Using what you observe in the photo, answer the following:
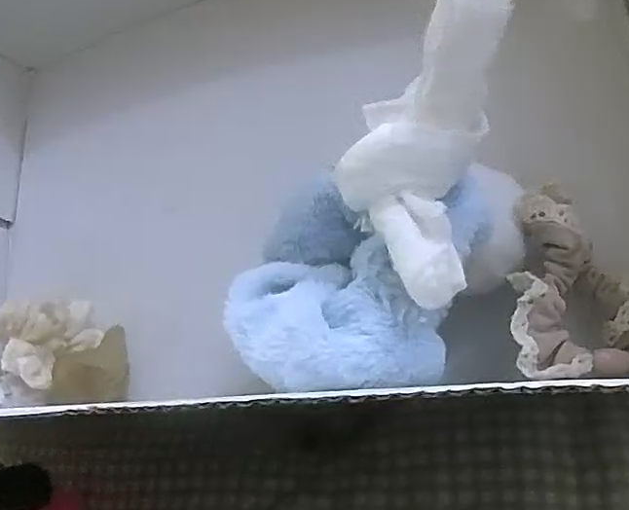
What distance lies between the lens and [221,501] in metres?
0.201

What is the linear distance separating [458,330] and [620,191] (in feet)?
0.274

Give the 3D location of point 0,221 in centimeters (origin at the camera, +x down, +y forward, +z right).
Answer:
(-2.9, 30.0, -17.0)

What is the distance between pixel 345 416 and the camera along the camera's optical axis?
21.0 cm

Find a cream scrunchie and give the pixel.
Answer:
(35, 330)

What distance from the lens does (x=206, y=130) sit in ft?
0.894

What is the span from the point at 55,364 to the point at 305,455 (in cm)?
11.7

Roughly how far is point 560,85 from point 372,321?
0.142 m

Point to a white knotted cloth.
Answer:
[429, 160]

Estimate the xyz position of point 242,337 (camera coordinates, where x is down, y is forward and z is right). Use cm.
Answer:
(2.2, 16.0, -1.9)

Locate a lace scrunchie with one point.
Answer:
(590, 315)

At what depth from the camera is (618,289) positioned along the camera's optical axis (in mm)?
177

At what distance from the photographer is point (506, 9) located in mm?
133

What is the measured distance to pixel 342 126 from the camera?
0.812 feet

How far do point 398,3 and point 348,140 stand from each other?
76 mm

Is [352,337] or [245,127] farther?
[245,127]

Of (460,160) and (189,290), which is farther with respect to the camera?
(189,290)

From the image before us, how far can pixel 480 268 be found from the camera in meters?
0.167

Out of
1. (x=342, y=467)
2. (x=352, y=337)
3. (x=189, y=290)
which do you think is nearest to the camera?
(x=352, y=337)

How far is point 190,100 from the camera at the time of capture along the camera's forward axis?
282 millimetres
